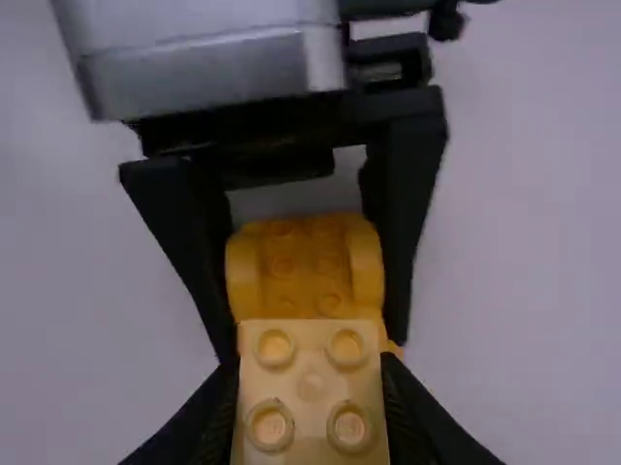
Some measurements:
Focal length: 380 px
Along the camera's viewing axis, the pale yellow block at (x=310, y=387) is 9 centimeters out.
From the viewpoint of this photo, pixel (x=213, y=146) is 12 centimeters away.
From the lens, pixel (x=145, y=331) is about 16 centimeters away.
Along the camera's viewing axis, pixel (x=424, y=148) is 11 centimeters out.
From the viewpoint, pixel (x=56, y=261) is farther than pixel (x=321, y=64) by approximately 12 centimeters.
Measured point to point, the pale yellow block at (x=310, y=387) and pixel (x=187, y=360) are 8 centimeters apart.
